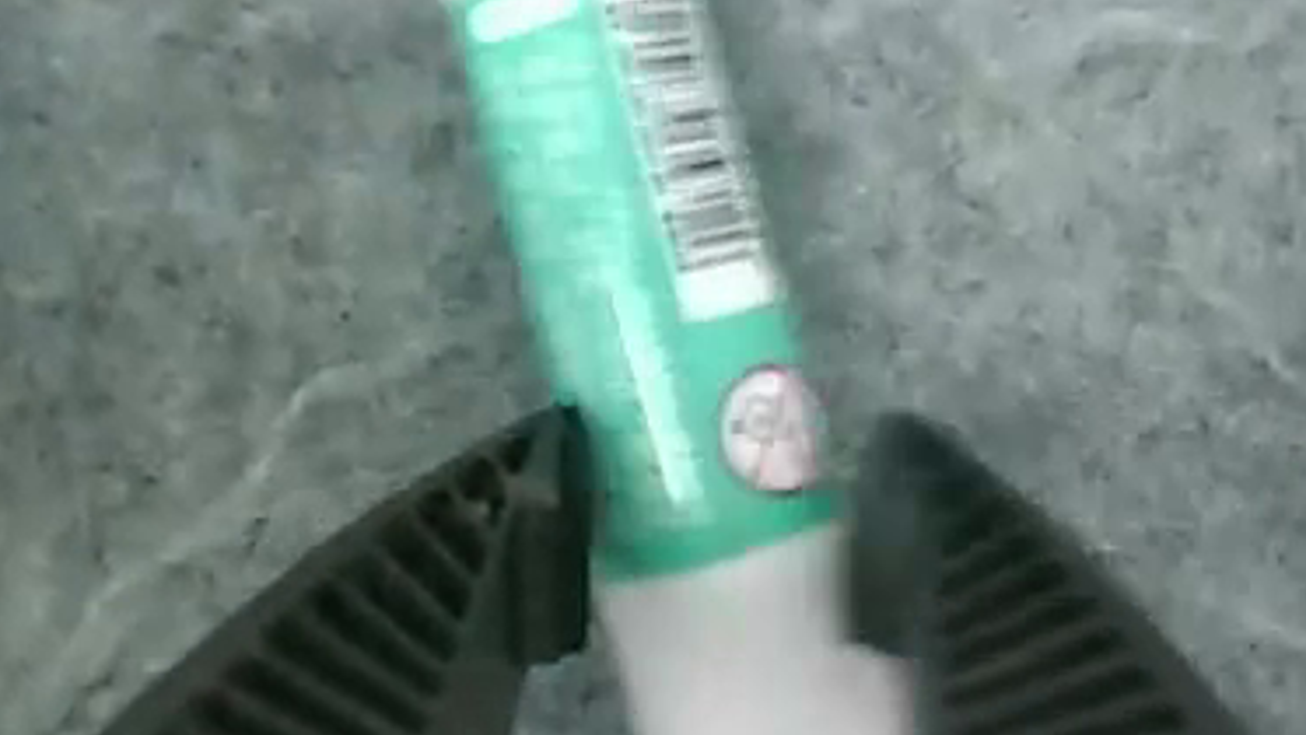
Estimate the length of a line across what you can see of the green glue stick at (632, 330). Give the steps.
True size: about 2.0 cm
Edge pixels: (540, 354), (784, 291)
Size in pixels = sqrt((784 - 540)^2 + (354 - 291)^2) = 252 px
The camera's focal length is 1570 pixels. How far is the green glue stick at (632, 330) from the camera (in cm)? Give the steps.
Distance from the camera = focal length * true size / size in pixels = 1570 * 2.0 / 252 = 12.5 cm
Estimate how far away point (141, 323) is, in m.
0.13
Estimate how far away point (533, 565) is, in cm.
11.1
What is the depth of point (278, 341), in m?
0.13
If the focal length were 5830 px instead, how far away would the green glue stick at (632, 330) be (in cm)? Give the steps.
Distance from the camera = focal length * true size / size in pixels = 5830 * 2.0 / 252 = 46.3 cm
